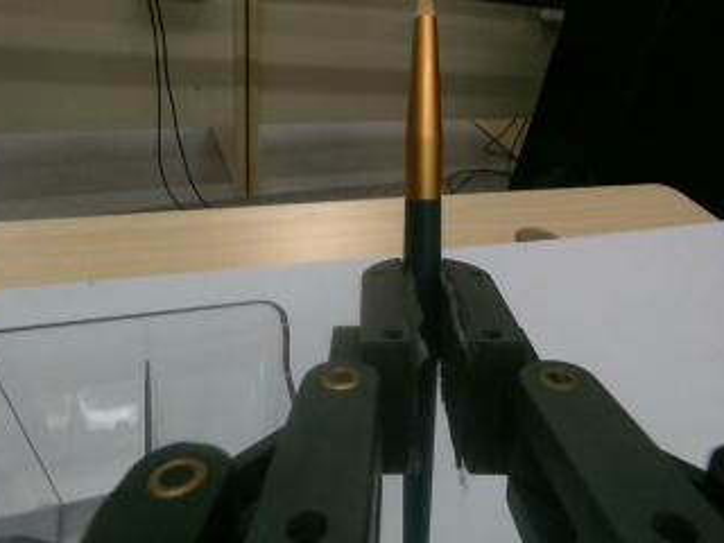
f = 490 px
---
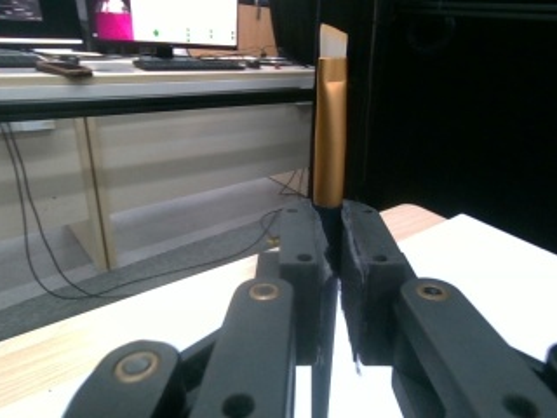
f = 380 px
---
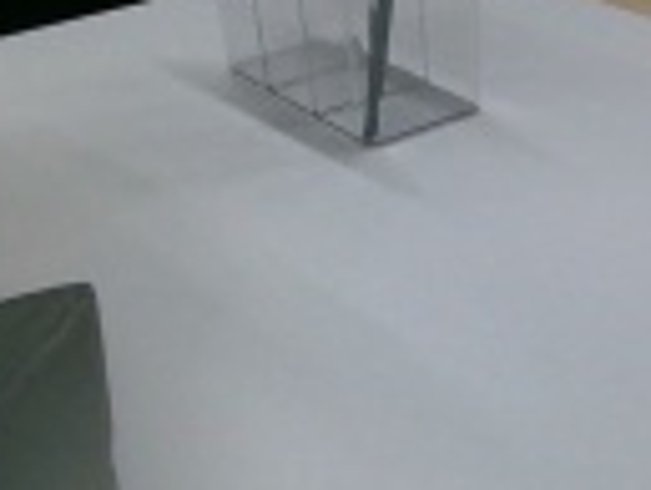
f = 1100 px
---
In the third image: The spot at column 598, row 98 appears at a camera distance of 46 centimeters.
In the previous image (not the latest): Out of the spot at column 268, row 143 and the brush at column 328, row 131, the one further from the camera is the spot at column 268, row 143.
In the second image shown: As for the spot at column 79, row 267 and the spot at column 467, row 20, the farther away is the spot at column 79, row 267.
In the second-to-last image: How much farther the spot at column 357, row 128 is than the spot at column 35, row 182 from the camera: 29 centimeters.
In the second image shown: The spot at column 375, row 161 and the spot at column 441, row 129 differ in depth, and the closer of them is the spot at column 441, row 129.
